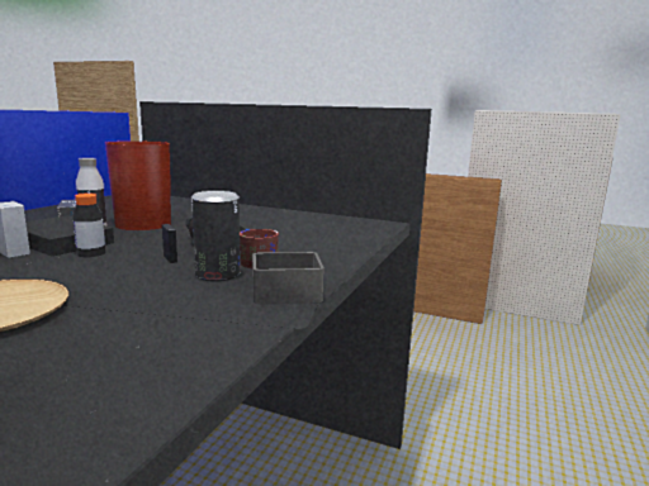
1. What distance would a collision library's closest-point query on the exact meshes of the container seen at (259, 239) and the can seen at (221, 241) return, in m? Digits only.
0.018
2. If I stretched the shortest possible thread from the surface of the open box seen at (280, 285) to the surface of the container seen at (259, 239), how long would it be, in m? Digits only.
0.062
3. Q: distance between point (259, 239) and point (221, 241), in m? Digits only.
0.077
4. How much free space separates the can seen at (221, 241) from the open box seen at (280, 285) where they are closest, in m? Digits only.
0.036
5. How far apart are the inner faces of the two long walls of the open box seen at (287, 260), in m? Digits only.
0.070
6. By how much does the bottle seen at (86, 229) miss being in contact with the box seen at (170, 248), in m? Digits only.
0.101
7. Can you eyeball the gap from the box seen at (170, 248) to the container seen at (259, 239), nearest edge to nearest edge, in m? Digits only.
0.099
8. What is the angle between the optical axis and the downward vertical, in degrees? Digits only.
75
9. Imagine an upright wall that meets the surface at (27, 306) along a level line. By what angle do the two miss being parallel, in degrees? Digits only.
90
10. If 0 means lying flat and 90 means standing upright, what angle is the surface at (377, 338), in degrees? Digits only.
90
